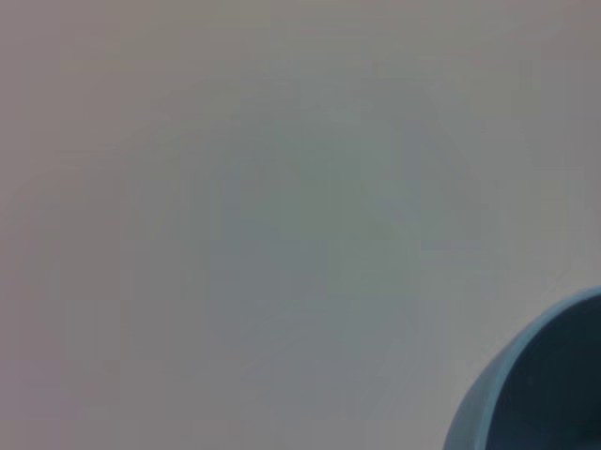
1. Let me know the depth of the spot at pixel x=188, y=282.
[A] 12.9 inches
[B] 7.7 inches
[A]
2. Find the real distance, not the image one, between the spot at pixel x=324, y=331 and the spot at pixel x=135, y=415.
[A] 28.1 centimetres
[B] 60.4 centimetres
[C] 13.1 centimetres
[C]
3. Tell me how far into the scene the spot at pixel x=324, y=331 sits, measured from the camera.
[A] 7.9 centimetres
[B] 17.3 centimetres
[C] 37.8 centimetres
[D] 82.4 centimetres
[C]
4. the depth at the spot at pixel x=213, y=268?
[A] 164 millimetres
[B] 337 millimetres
[B]
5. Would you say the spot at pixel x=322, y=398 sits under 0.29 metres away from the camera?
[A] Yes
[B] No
[B]
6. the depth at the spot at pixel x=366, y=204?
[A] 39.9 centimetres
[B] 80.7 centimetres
[A]
